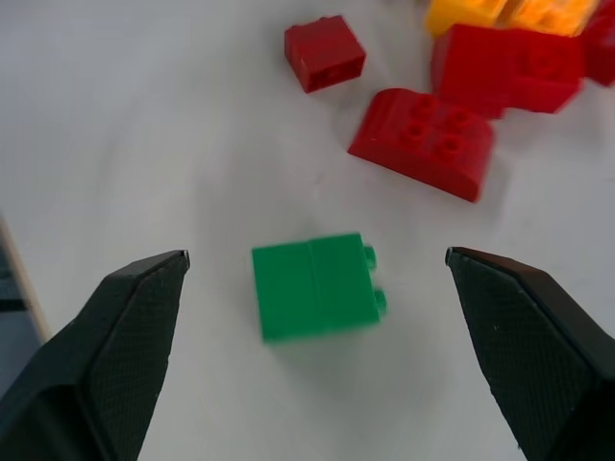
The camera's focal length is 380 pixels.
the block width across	3.7 centimeters.
